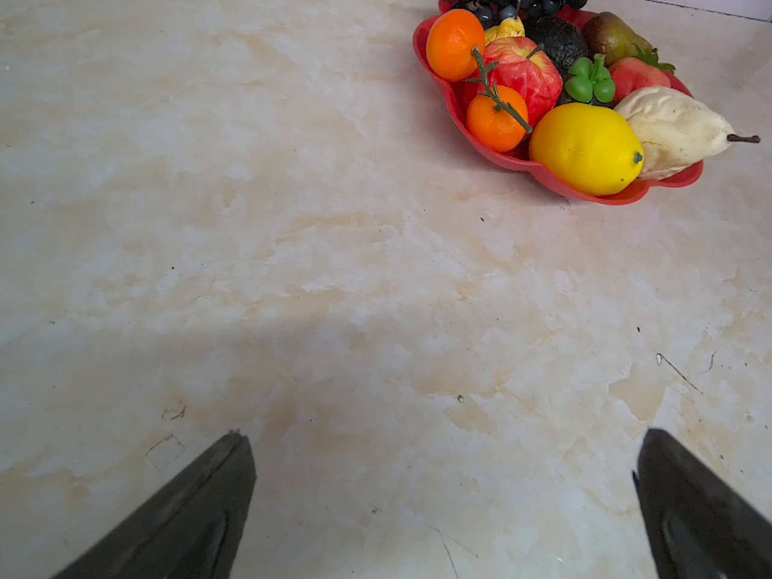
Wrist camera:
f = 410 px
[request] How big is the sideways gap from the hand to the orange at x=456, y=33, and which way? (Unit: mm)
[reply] right by 12 mm
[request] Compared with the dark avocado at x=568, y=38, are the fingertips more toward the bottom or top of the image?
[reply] bottom
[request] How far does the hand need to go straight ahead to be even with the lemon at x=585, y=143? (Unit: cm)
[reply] 20.0 cm
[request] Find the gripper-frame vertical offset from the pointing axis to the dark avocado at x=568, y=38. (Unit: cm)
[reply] up by 6.6 cm
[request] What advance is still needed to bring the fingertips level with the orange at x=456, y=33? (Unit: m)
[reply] 0.240 m
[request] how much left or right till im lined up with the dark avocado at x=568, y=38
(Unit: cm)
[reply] right by 11.7 cm
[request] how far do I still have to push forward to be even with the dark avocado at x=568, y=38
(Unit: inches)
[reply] 13.2 in
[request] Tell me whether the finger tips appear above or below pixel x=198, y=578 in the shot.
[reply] above
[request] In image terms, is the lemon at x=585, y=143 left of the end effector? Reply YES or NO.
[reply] NO
